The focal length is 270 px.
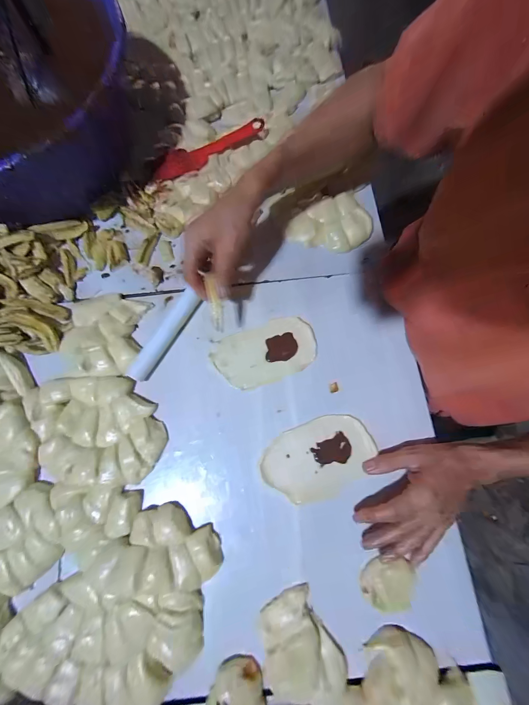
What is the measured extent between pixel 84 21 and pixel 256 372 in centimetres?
66.7

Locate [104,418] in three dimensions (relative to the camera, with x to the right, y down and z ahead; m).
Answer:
(-0.214, 0.089, 0.361)

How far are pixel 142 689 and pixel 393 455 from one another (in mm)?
380

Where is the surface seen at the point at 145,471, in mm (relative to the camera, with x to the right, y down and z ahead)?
(-152, 153, 347)

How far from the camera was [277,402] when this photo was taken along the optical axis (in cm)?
45.9

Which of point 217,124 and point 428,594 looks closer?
point 428,594

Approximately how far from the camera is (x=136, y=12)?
548 mm

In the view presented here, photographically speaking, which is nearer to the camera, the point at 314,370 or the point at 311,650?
the point at 311,650

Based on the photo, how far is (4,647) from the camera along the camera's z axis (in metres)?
0.306

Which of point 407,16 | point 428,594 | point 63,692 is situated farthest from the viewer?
point 407,16

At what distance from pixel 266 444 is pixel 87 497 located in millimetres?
243

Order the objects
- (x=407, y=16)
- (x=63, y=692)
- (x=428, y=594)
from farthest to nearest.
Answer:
(x=407, y=16) → (x=428, y=594) → (x=63, y=692)

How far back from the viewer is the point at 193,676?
303 millimetres

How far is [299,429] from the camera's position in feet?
1.209

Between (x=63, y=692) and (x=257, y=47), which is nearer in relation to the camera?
(x=63, y=692)

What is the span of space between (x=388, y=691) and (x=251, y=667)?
152 mm

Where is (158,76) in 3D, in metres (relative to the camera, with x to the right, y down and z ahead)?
(-0.197, -0.513, 0.501)

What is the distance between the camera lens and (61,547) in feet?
1.076

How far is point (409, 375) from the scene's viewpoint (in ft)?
1.391

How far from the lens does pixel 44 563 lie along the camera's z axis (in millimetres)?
324

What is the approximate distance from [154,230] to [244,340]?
0.239 metres

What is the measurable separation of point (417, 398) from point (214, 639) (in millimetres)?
400

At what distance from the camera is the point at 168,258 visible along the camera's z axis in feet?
1.410
